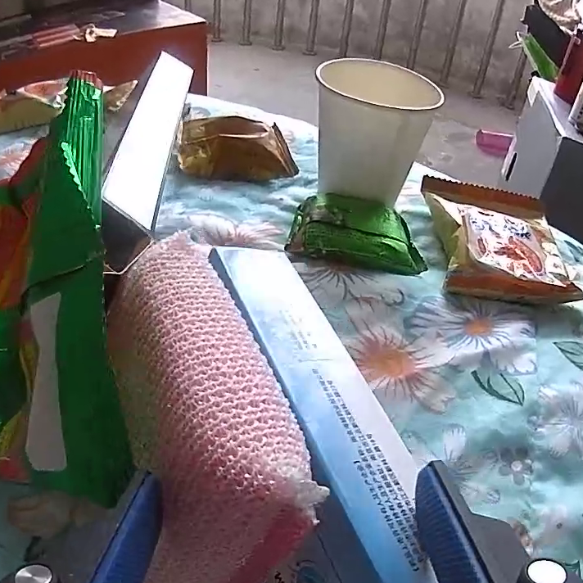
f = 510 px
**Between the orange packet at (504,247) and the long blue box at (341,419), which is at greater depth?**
The orange packet

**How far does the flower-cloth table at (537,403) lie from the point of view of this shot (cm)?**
Approx. 21.7 cm

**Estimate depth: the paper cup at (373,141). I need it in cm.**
Approx. 26.2 cm

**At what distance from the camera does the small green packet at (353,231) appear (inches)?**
Approx. 10.9 in

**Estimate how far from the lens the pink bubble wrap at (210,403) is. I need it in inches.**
Approx. 4.4 in

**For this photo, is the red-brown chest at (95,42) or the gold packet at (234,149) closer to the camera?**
The gold packet

